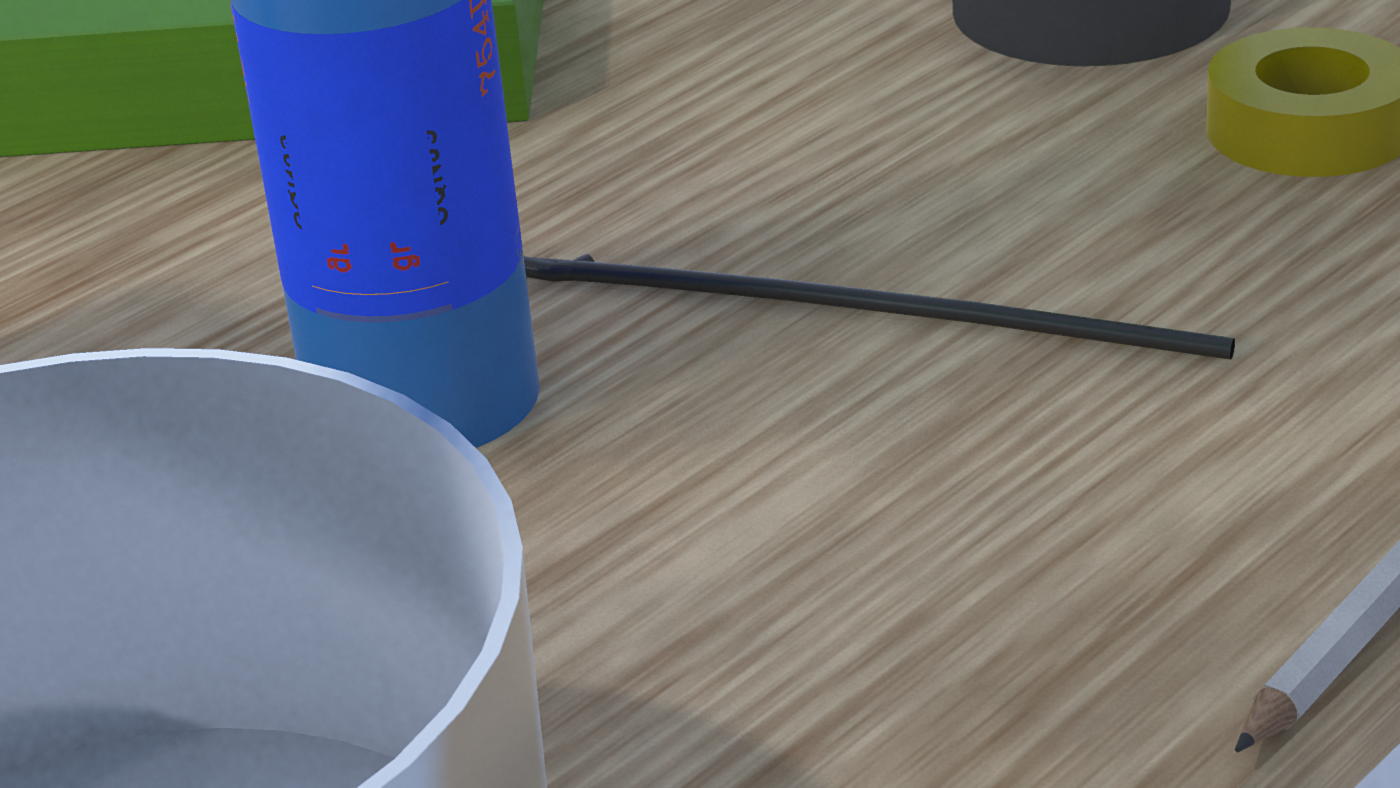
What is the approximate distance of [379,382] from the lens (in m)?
0.65

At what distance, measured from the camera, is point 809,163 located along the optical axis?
2.557 feet

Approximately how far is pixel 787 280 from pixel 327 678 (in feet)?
0.68

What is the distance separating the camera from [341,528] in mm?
530

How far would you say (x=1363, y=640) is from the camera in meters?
0.56

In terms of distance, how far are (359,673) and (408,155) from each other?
13.1 centimetres

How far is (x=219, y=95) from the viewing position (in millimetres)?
812

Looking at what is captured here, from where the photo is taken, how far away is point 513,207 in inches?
25.64

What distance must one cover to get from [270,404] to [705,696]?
117mm

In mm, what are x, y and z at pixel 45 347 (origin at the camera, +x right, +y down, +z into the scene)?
(-176, -13, 722)

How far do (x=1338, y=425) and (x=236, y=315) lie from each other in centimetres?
29.4

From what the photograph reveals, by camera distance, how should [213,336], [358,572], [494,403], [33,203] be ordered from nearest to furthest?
[358,572] → [494,403] → [213,336] → [33,203]

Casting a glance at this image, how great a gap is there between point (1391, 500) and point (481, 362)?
0.22m

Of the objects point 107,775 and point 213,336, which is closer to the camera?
point 107,775

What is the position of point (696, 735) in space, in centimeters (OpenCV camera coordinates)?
(-0.1, 7.2, 56.2)

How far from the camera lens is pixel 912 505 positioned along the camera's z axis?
627 mm

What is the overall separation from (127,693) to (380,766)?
57 mm

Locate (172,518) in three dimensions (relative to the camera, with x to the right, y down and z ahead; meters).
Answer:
(-0.107, 0.025, 0.543)

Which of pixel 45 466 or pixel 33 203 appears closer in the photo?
pixel 45 466

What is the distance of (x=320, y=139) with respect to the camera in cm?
61.5

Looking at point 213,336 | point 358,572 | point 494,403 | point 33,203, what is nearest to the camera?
point 358,572

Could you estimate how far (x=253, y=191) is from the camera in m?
0.79
